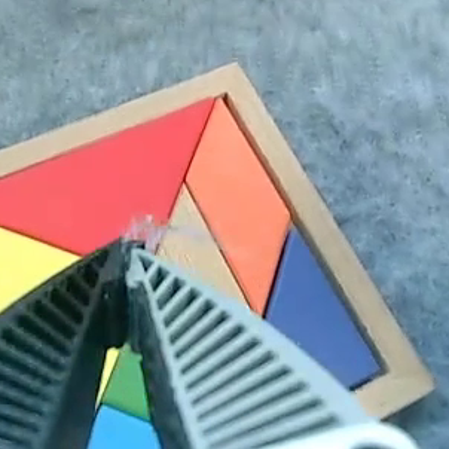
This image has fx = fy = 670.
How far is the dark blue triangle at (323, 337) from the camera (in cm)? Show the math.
Real size ≈ 4.0 cm
Edge pixels: (278, 267), (355, 387)
Size in pixels = sqrt((355 - 278)^2 + (387 - 267)^2) = 143 px
Distance = focal length * real size / size in pixels = 670 * 4.0 / 143 = 18.7 cm
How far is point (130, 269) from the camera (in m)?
0.125
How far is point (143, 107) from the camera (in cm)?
23.6
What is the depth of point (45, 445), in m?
0.082
